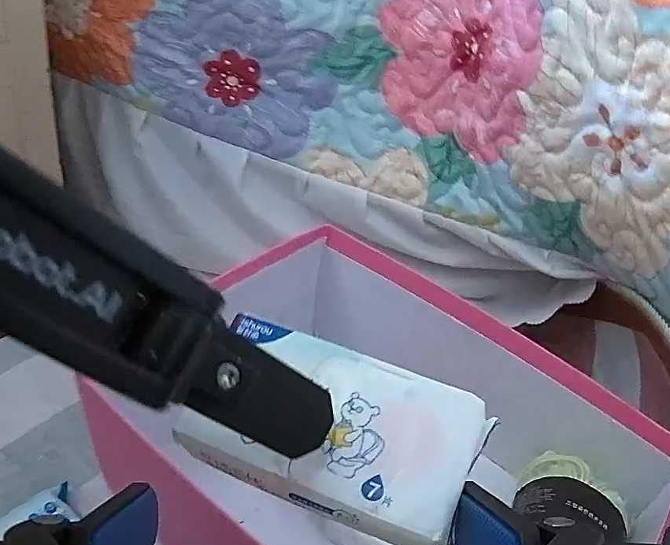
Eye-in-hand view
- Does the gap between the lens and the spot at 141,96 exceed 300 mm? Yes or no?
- yes
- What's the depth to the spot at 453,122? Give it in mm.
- That's 404 mm.
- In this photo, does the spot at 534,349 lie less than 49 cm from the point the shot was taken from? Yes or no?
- yes
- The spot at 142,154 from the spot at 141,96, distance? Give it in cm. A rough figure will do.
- About 5 cm apart.
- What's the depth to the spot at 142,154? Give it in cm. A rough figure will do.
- Looks like 48 cm.
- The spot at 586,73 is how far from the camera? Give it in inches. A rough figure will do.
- I'd say 11 in.
